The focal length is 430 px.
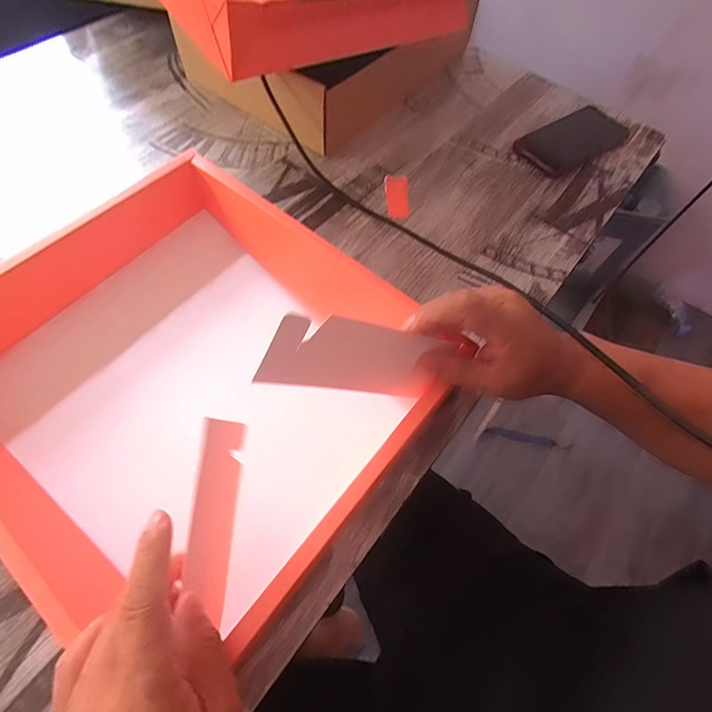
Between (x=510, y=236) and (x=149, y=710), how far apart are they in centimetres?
50.7

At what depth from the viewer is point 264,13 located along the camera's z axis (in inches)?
15.85

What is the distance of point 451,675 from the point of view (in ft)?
1.512

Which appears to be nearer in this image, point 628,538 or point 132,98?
point 132,98

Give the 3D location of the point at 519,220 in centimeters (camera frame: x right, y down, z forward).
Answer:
(19.8, -16.3, 51.7)

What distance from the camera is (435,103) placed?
619 mm

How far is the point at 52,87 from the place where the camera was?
58.1 cm

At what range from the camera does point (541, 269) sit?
0.480 metres

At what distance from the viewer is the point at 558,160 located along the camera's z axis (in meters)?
0.696

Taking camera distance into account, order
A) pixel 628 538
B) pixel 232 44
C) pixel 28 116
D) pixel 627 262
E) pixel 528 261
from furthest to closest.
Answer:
pixel 627 262, pixel 628 538, pixel 28 116, pixel 528 261, pixel 232 44

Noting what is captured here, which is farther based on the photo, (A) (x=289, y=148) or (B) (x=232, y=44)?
(A) (x=289, y=148)

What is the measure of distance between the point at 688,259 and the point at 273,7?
48.81 inches

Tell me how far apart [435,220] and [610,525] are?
89.4 centimetres

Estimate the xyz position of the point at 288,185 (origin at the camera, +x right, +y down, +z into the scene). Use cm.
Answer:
(-8.1, -20.4, 51.2)

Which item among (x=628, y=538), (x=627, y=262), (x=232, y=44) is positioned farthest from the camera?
(x=627, y=262)

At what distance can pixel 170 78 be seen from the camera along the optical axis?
1.982 ft

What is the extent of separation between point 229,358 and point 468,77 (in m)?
0.565

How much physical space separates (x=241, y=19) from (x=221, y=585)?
47.5 centimetres

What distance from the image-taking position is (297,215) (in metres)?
0.498

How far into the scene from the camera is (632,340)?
4.381 ft

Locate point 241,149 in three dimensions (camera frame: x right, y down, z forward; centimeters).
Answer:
(-14.6, -26.3, 54.5)

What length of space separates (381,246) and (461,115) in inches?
11.21

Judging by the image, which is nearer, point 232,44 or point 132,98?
point 232,44
